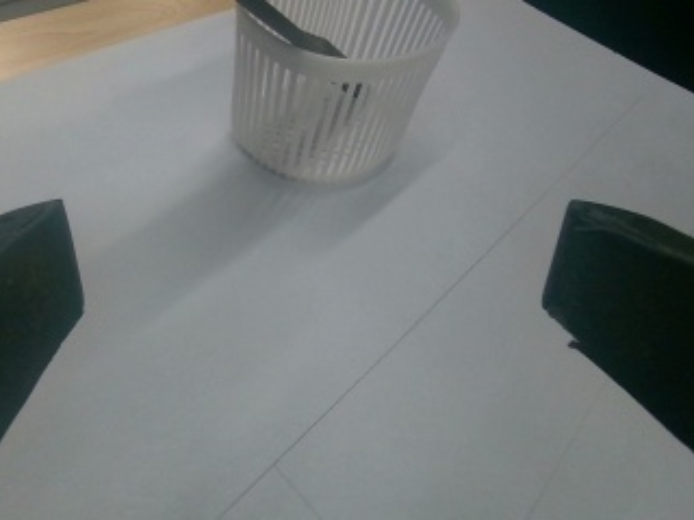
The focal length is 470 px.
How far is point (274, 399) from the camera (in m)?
0.22
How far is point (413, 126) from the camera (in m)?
0.36
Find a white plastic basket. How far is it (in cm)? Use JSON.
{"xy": [322, 105], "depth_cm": 24.7}
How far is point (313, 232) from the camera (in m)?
0.28
